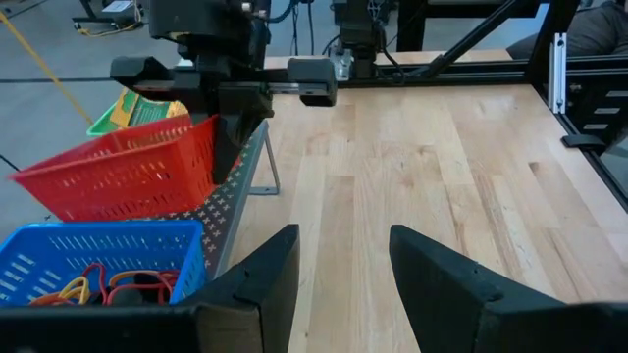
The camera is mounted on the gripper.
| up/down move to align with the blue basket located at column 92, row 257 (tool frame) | 9.2 cm down. |
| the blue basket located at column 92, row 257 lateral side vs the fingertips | Left. |
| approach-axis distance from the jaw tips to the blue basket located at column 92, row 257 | 12.3 cm. |
